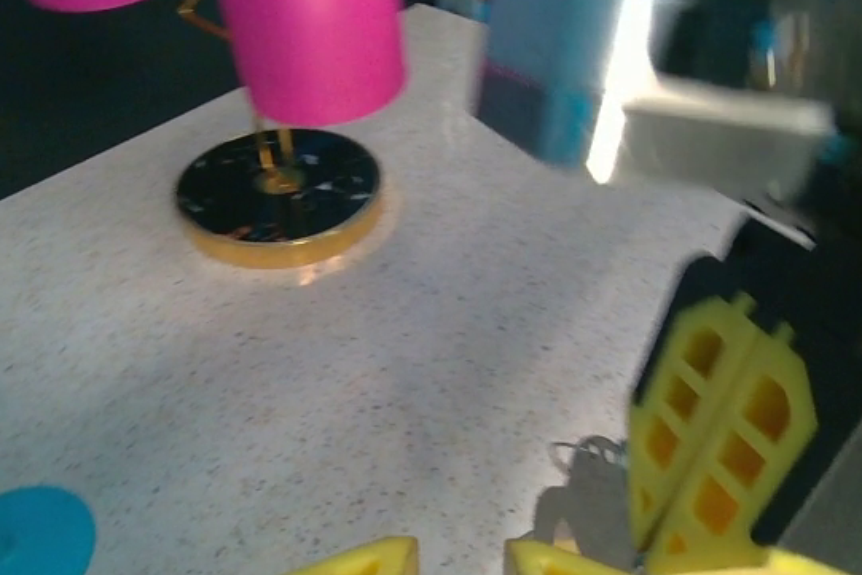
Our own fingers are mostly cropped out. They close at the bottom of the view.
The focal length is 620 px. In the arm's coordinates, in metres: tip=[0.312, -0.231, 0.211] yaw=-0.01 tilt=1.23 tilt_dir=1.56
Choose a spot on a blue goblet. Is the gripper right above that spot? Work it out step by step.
Blue goblet: pixel (18, 548)
Going straight down, the gripper lands: below the picture
Error right in the picture ≈ -0.206 m
Error up in the picture ≈ 0.087 m
Picture right, in the arm's axes = (cos(yaw), sin(yaw)) = (cos(-0.01), sin(-0.01)) = (1.000, -0.010)
Picture up, in the arm's axes = (-sin(yaw), cos(yaw)) = (0.010, 1.000)
Move = error right × picture right + error up × picture up = -0.206 × (1.000, -0.010) + 0.087 × (0.010, 1.000) = (-0.205, 0.089) m
New position = tip + move = (0.312, -0.231) + (-0.205, 0.089) = (0.107, -0.142) m
Distance to move = √((-0.205)² + 0.089²) = 0.223 m
Lined up (within 0.02 m)? 0.223 ≥ 0.02, so no
